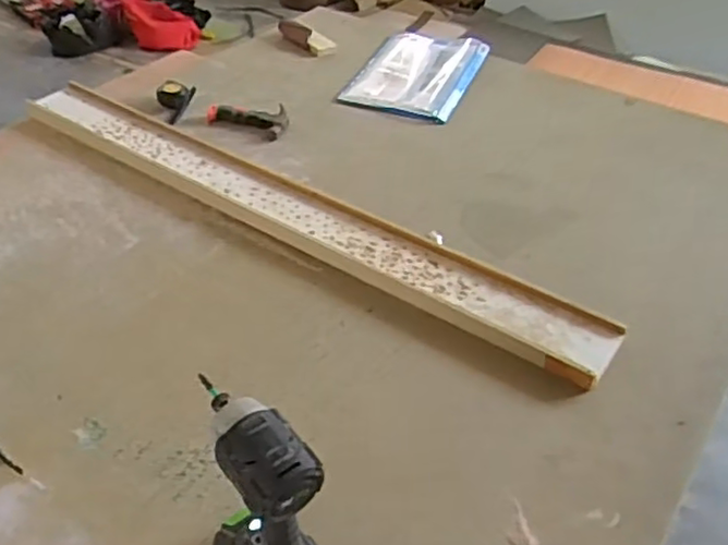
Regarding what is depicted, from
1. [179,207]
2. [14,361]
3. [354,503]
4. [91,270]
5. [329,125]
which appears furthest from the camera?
[329,125]

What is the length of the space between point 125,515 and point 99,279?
39.2 cm

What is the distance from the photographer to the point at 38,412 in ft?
2.850

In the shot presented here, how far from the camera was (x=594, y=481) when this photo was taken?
31.86 inches

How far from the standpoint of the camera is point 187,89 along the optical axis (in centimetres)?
141.0

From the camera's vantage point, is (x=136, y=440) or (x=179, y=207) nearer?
(x=136, y=440)

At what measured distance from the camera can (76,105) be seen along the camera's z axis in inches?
53.30

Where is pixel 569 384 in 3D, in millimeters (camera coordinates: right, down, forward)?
(259, 141, 911)

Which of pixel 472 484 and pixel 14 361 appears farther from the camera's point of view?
pixel 14 361

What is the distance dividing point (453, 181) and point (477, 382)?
1.471ft

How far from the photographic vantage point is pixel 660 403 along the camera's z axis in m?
0.917

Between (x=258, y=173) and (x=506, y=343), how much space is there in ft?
1.723

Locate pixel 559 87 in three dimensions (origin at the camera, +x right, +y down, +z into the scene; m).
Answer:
(0.404, -0.382, 1.493)

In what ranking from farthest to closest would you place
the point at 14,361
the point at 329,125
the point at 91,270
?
the point at 329,125
the point at 91,270
the point at 14,361

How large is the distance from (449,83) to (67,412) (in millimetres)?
988

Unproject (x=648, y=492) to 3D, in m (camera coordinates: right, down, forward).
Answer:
(0.313, 0.241, 0.794)

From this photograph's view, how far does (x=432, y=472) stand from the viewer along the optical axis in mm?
832

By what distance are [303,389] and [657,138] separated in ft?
2.780

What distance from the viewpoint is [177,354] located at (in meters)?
0.952

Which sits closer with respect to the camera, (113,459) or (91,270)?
(113,459)

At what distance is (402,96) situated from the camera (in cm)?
144.3

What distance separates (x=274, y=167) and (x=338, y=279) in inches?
11.89

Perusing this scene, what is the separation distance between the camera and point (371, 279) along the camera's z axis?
1.051 metres
